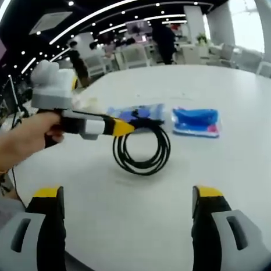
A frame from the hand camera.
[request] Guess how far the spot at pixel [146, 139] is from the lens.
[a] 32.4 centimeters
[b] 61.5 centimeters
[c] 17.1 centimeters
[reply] a
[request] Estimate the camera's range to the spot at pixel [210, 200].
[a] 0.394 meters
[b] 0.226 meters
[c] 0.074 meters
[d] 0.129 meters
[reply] c
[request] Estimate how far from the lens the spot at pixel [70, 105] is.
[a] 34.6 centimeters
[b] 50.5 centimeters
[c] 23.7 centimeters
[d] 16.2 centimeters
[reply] d
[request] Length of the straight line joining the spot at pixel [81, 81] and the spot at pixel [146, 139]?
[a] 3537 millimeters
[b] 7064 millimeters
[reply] a
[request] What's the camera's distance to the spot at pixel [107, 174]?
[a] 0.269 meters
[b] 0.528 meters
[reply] a
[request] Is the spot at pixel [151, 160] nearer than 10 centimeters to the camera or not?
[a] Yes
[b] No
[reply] b
